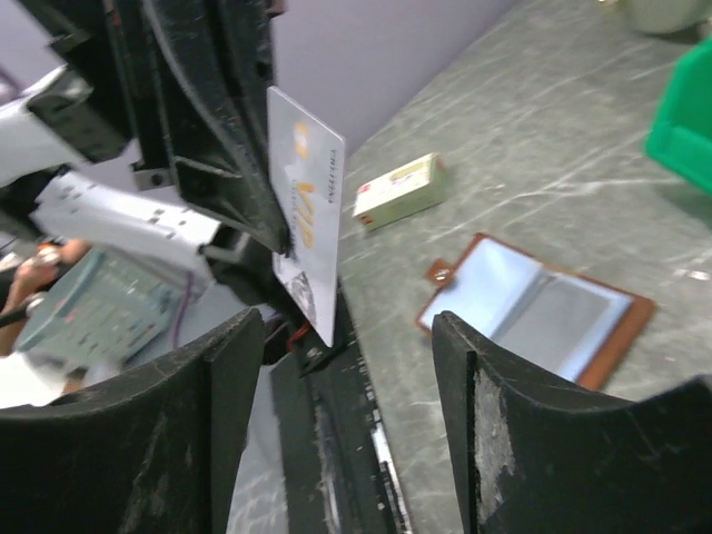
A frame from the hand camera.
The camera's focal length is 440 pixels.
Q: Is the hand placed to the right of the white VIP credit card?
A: Yep.
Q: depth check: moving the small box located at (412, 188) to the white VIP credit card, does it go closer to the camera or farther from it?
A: Closer.
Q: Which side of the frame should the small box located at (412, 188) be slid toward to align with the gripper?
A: Left.
